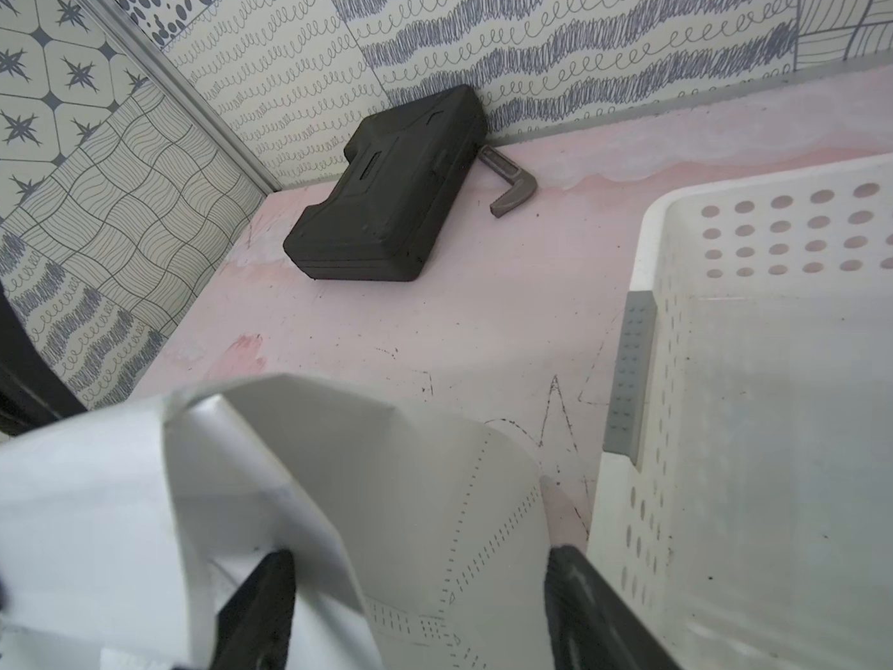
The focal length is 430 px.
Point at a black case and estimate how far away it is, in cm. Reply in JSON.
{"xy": [364, 236], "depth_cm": 42.9}
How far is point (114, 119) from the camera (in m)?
0.69
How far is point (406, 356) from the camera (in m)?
0.40
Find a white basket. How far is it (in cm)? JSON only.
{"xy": [815, 514], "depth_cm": 20.0}
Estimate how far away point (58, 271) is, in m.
0.64
